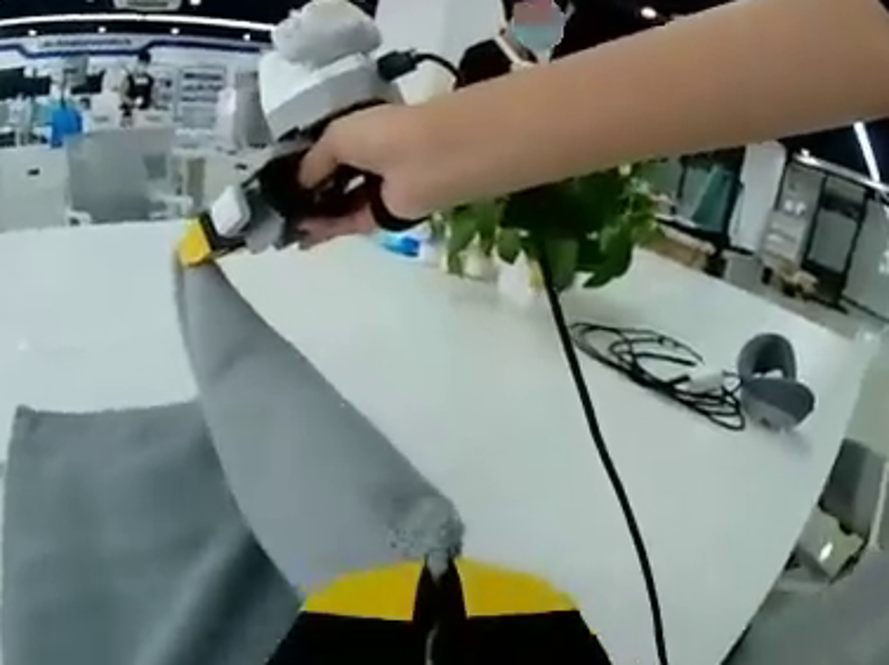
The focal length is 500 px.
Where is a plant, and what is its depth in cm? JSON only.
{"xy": [588, 220], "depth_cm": 72.0}
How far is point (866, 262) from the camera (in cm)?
434.0
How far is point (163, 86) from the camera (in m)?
4.858
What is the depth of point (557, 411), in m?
0.537
